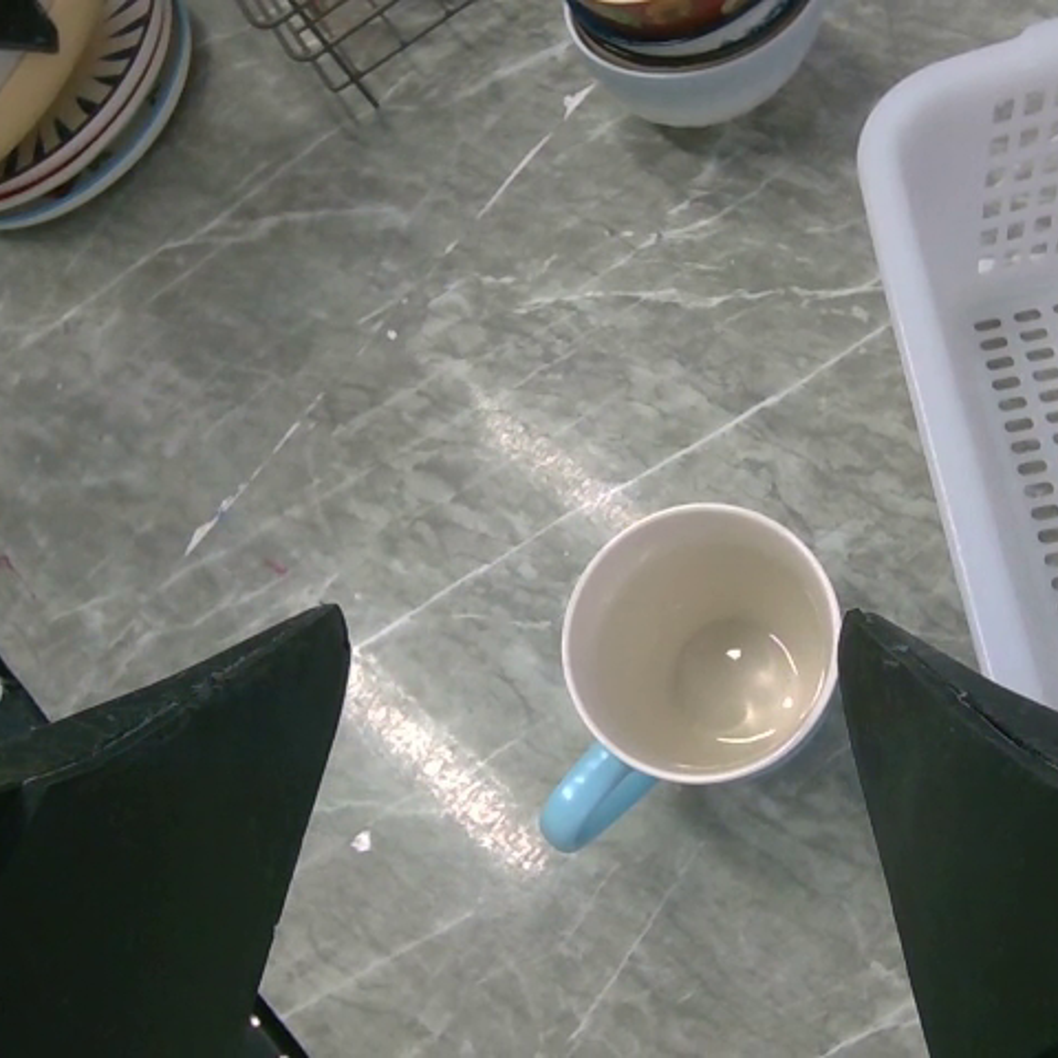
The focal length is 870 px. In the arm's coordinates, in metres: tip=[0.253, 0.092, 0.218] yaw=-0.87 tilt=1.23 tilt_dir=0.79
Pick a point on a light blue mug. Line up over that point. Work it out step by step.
Light blue mug: pixel (702, 622)
Spot straight below the gripper: (732, 743)
Gap right in the picture ≈ -0.009 m
Gap up in the picture ≈ 0.044 m
Picture right, in the arm's axes = (cos(yaw), sin(yaw)) = (cos(-0.87), sin(-0.87)) = (0.645, -0.764)
Picture up, in the arm's axes = (-sin(yaw), cos(yaw)) = (0.764, 0.645)
Move = gap right × picture right + gap up × picture up = -0.009 × (0.645, -0.764) + 0.044 × (0.764, 0.645) = (0.028, 0.035) m
Goal = tip + move = (0.253, 0.092) + (0.028, 0.035) = (0.281, 0.127) m
Length of the move = √(0.028² + 0.035²) = 0.045 m
Lined up before the move (within 0.02 m)? 0.045 ≥ 0.02, so no
